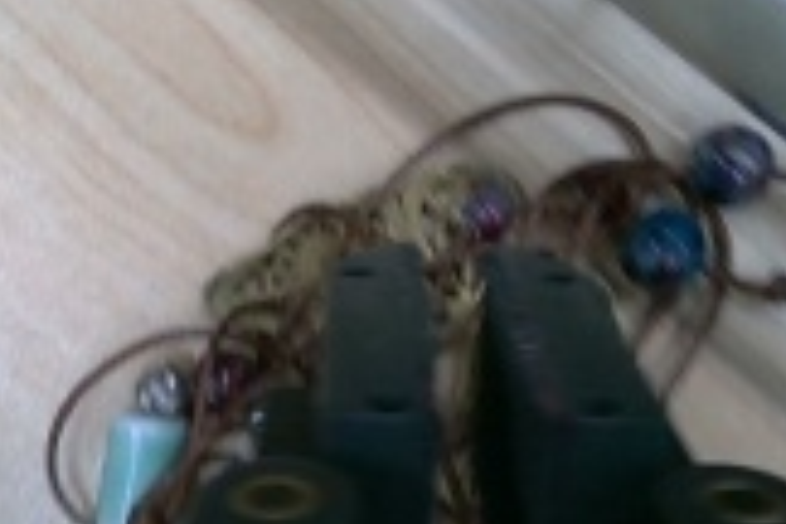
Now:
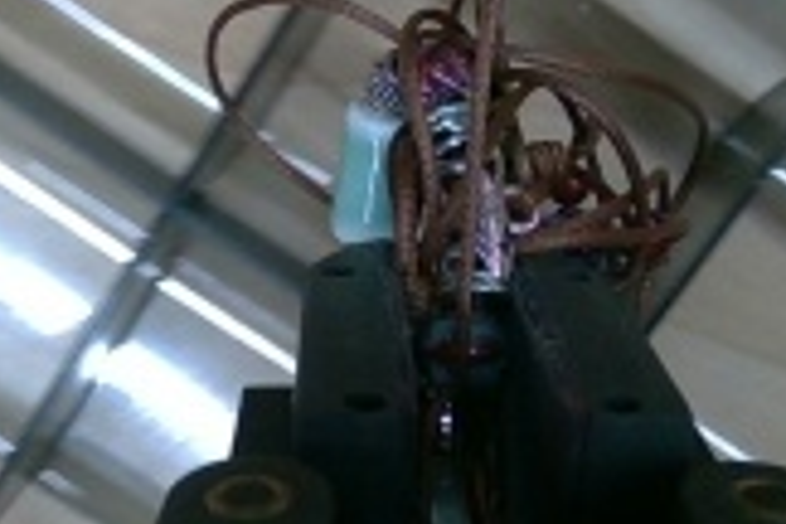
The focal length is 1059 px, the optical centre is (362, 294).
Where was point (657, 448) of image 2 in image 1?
on the gripper
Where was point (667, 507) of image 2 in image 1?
on the gripper
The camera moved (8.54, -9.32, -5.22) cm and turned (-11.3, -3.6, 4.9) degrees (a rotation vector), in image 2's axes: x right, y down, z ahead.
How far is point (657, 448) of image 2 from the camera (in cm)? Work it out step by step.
Same point in image 1: it moves with the camera, so can't triangulate
Estimated depth ≈ 7.5 cm
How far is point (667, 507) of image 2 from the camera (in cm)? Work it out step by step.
Same point in image 1: it moves with the camera, so can't triangulate
Estimated depth ≈ 7.5 cm
